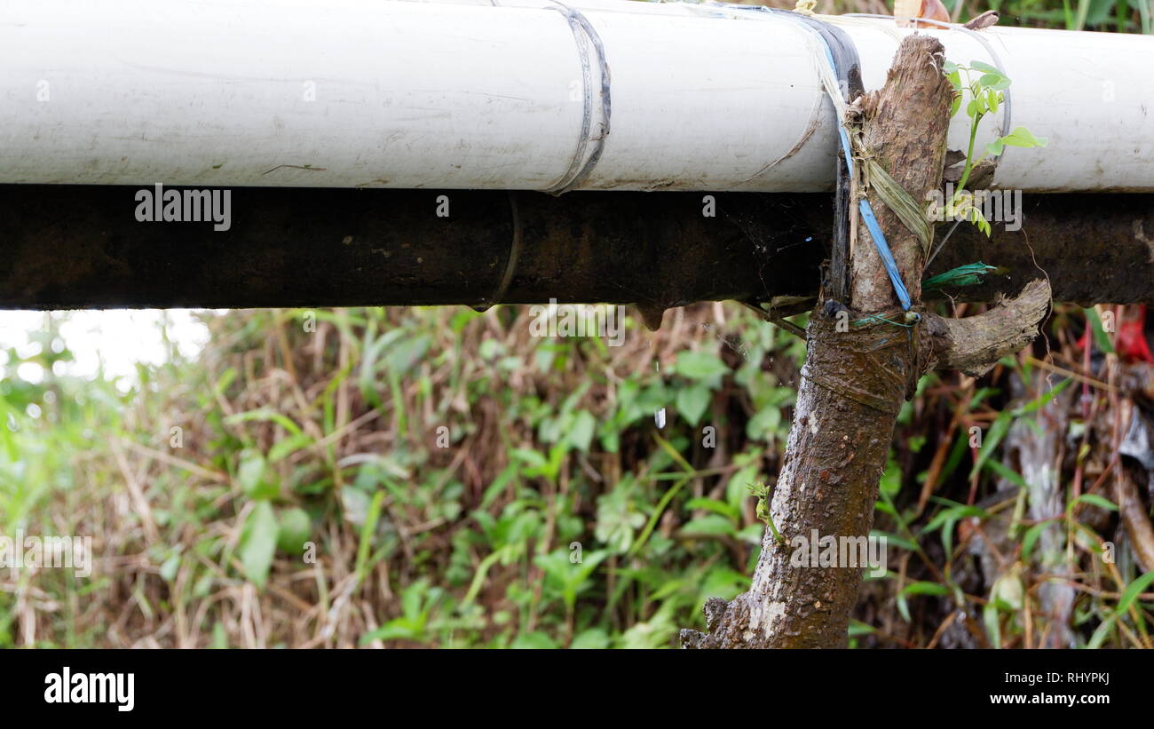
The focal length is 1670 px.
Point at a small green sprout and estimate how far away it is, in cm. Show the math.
Pixel: (977, 107)
Opposite edges: (980, 230), (982, 64)
Apparent span = sqrt((982 - 980)**2 + (230 - 64)**2) = 166 px
Real span ~ 10.0 cm
Distance from the camera = focal length * real span / apparent span = 1670 * 10.0 / 166 = 100.6 cm
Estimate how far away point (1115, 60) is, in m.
1.049
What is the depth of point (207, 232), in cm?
99.3
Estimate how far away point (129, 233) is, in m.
0.981
